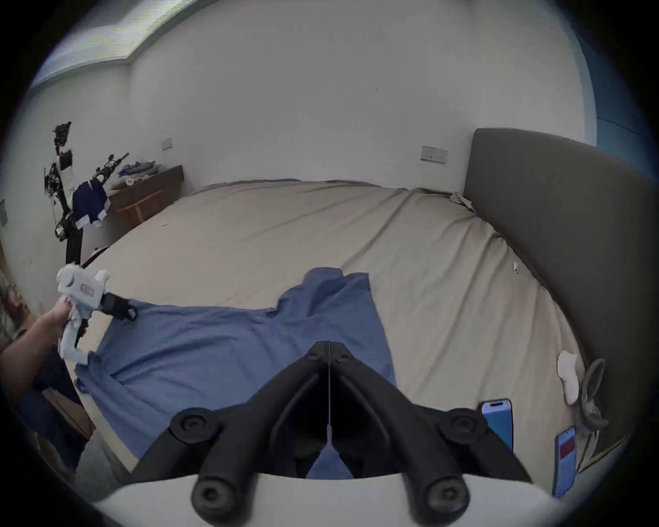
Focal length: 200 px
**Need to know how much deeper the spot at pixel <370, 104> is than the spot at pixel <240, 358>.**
about 61.9 centimetres

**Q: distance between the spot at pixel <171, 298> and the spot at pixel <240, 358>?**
about 26.7 centimetres

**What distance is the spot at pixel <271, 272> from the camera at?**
about 45.8 centimetres

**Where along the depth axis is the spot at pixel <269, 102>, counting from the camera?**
about 95.7 centimetres

